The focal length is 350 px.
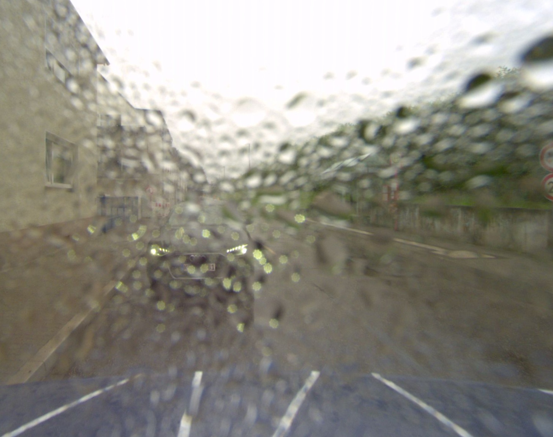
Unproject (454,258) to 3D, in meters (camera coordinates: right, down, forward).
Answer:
(4.09, 0.92, 9.64)

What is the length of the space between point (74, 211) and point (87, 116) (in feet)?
11.1

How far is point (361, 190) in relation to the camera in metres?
19.2

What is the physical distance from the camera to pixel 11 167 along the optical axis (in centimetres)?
574

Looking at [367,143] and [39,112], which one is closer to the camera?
[39,112]

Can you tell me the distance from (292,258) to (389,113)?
472 inches

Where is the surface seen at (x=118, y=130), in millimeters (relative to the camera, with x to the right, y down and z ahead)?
(-12505, -6889, 24927)

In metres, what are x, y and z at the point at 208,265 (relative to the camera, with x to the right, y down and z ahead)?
(-1.04, 0.68, 4.99)

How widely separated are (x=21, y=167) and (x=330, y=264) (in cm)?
727

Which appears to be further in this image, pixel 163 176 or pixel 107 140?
pixel 163 176

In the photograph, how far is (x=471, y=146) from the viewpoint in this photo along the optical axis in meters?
14.0

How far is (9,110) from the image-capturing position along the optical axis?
5613mm

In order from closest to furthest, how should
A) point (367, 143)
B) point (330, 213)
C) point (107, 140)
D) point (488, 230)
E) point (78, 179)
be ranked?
point (78, 179), point (488, 230), point (367, 143), point (330, 213), point (107, 140)

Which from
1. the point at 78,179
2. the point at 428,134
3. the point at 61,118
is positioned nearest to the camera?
the point at 61,118

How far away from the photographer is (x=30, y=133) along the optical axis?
646 cm

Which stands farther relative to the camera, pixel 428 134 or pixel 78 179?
pixel 428 134

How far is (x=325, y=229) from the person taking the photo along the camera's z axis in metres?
16.7

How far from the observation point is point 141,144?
26547mm

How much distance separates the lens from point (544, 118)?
10875mm

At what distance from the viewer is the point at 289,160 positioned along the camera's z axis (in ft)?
113

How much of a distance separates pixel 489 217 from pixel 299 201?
58.3 feet

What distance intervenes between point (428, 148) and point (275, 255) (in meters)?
9.90

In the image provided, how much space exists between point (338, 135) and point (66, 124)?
1781 centimetres
